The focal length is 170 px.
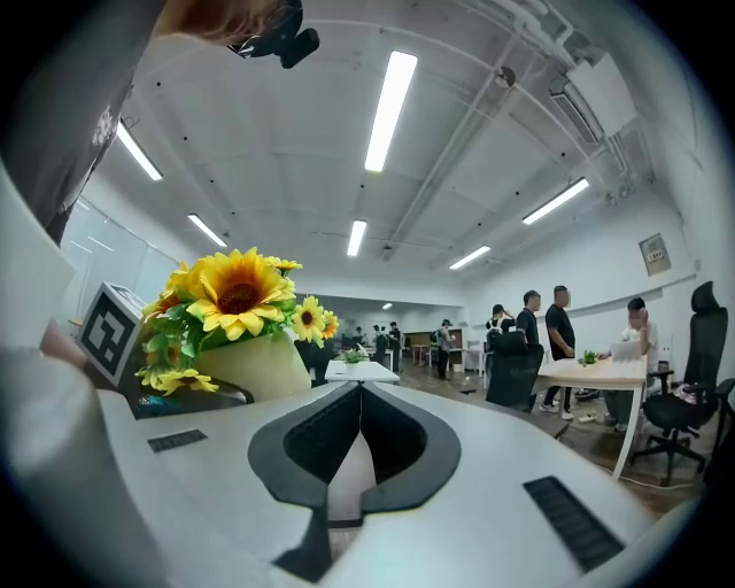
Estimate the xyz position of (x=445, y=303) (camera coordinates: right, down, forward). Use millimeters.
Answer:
(2485, 292, 5219)

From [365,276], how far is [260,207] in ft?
10.544

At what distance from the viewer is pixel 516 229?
301.2 centimetres

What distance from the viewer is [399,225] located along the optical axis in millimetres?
3577

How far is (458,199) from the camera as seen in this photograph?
2.762m

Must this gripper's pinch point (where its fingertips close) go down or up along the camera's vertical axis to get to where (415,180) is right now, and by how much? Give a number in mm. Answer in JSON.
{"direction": "up", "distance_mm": 1999}

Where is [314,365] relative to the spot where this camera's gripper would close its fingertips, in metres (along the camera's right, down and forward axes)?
(-0.694, 0.900, 2.070)

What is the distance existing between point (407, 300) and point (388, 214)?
2537mm

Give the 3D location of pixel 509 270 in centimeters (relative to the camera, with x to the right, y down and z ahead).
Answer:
(375.6, -63.6, 379.8)

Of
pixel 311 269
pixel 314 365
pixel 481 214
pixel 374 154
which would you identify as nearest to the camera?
pixel 374 154

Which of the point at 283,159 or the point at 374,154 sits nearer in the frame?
the point at 374,154

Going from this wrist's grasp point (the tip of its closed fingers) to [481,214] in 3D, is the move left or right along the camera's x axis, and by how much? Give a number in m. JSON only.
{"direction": "right", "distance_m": 2.367}

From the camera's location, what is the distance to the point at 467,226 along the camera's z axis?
11.248 feet

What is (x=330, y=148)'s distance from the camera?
2122mm

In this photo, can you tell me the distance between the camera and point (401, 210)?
3.373 meters

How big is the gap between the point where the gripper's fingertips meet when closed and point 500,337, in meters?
1.696

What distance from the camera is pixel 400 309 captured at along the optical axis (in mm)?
6112

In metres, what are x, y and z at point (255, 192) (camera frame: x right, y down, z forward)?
(-2.234, -2.062, 2.853)

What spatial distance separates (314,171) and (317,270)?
2664mm

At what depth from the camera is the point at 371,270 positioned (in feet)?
16.469

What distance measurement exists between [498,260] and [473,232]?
121.4 centimetres

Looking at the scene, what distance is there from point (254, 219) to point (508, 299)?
6.730 meters

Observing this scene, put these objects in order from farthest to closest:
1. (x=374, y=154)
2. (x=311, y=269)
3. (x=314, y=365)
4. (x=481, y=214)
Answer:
(x=311, y=269)
(x=481, y=214)
(x=314, y=365)
(x=374, y=154)

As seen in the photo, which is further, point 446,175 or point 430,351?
point 430,351

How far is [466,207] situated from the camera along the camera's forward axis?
2.916 meters

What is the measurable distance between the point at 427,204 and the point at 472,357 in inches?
176.70

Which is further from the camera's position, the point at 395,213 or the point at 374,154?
the point at 395,213
